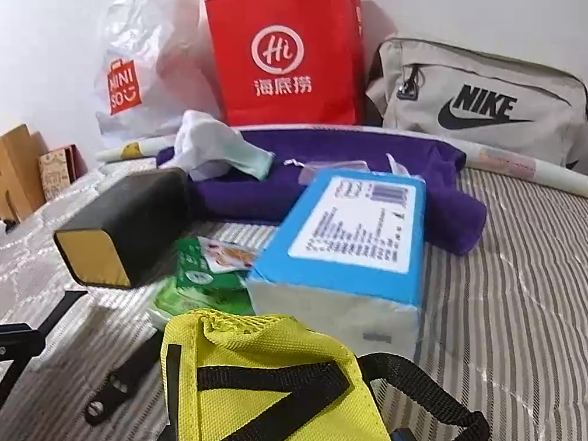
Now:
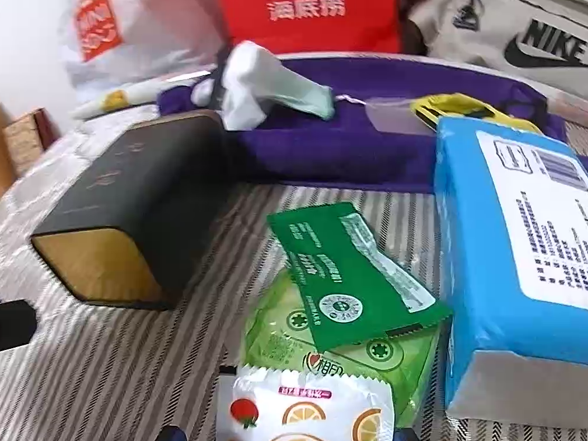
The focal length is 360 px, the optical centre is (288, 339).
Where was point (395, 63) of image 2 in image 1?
[339, 133]
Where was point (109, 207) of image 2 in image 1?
[102, 220]
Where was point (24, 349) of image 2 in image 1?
[34, 309]
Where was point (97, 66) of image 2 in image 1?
[120, 119]
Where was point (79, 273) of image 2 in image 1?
[80, 262]
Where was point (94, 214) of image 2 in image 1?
[93, 222]
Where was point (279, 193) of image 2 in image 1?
[218, 228]
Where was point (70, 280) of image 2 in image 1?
[74, 267]
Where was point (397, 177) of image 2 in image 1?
hidden
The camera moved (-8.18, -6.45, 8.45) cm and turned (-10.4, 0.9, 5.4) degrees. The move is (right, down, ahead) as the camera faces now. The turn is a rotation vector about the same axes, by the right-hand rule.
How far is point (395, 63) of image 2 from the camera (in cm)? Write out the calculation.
In image 1: (339, 133)
Lens distortion: too large to triangulate
Estimated depth ≈ 28.5 cm
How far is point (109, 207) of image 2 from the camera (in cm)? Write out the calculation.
In image 1: (102, 220)
Lens distortion: too large to triangulate
Estimated depth ≈ 14.5 cm
